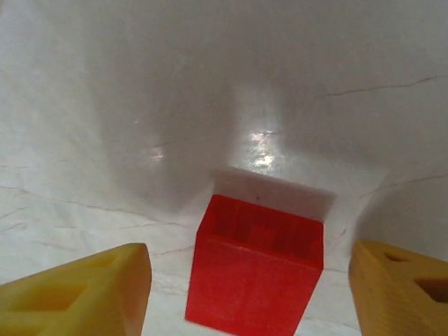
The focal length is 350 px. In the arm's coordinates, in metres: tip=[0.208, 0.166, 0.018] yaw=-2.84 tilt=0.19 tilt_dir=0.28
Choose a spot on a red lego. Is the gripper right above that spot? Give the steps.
Red lego: pixel (257, 267)
Where the gripper would land: (249, 261)
Gap right in the picture ≈ 0.002 m
Gap up in the picture ≈ 0.004 m
Picture right, in the arm's axes = (cos(yaw), sin(yaw)) = (cos(-2.84), sin(-2.84)) = (-0.955, -0.297)
Picture up, in the arm's axes = (-sin(yaw), cos(yaw)) = (0.297, -0.955)
Move = gap right × picture right + gap up × picture up = 0.002 × (-0.955, -0.297) + 0.004 × (0.297, -0.955) = (-0.001, -0.004) m
Target = tip + move = (0.208, 0.166) + (-0.001, -0.004) = (0.207, 0.162) m
Distance to move = √((-0.001)² + (-0.004)²) = 0.004 m
Lined up (within 0.02 m)? 0.004 < 0.02, so yes
